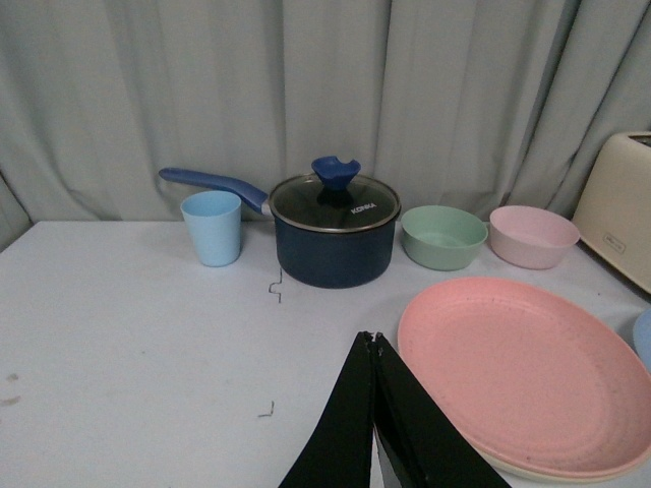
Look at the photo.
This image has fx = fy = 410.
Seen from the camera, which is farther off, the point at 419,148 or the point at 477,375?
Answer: The point at 419,148.
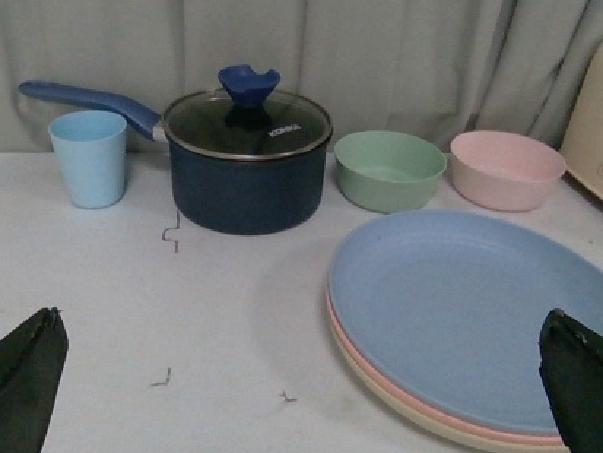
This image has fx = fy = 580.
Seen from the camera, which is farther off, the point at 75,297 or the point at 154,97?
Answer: The point at 154,97.
